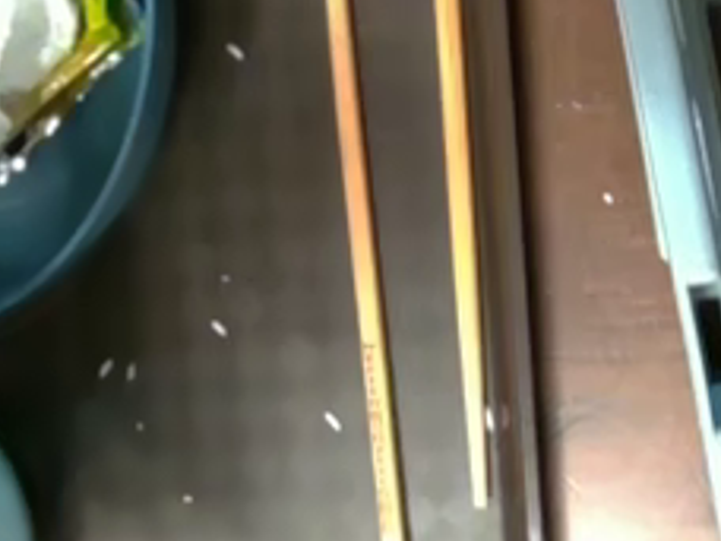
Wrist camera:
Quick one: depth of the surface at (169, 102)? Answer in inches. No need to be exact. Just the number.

14

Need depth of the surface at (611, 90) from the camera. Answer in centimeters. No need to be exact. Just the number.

30

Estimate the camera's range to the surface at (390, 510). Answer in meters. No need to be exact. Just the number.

0.33

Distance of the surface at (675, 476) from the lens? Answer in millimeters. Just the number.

302

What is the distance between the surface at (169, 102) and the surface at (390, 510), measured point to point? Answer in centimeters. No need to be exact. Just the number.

15

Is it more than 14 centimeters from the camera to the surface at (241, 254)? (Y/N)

Y

